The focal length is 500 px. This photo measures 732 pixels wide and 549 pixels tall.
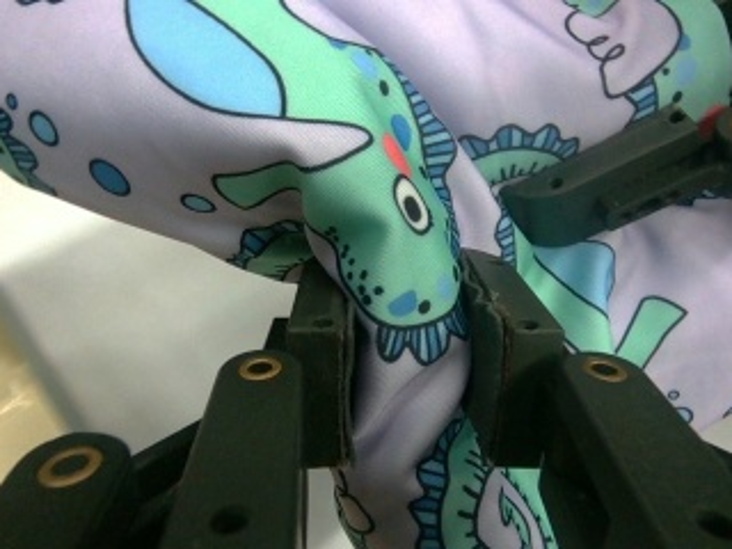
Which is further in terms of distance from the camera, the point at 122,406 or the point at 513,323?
the point at 122,406

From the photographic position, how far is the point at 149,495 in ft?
0.208

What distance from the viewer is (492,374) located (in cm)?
7.4

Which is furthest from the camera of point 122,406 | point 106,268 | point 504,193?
point 106,268

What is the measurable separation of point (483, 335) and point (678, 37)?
0.277 ft

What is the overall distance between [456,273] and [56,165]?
0.065 metres

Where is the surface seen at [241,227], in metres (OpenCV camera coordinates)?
(-0.021, -0.008, 0.084)

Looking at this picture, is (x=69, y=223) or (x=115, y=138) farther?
(x=69, y=223)

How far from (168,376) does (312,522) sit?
0.103 metres

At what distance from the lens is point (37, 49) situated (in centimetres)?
6.8

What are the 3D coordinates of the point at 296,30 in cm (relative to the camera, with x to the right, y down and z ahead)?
(-1.1, -3.7, 7.6)

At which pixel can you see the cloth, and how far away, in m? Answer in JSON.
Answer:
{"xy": [353, 147], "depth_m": 0.073}

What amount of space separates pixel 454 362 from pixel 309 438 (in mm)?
25

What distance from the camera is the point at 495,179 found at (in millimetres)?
115

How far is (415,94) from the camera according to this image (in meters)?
0.087

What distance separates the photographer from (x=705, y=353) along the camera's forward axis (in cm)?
12.3

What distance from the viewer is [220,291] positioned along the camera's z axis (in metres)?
0.284

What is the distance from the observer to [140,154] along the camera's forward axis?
73 millimetres
